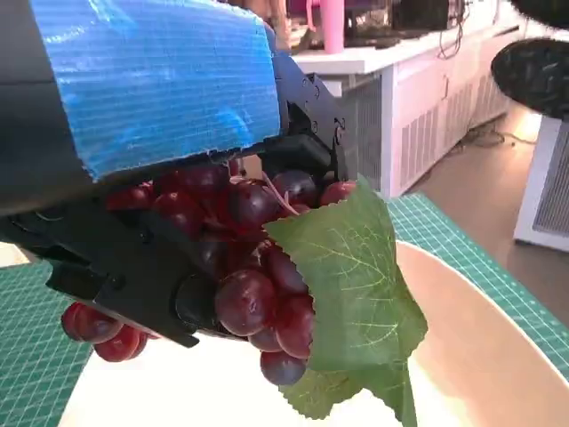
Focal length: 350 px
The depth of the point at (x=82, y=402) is 17.4 centimetres.
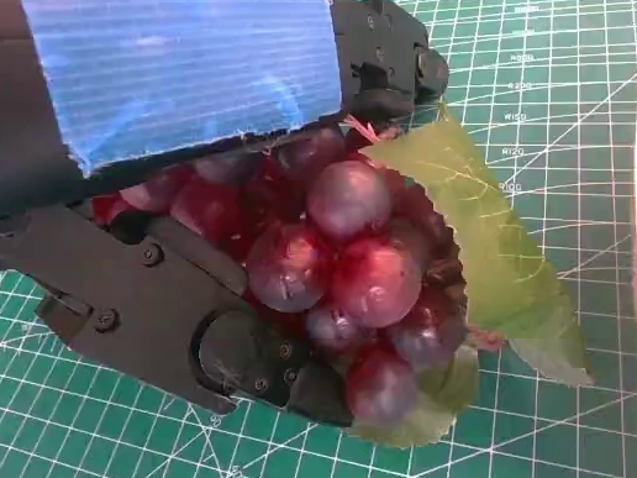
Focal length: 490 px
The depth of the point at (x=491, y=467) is 11.6 centimetres.
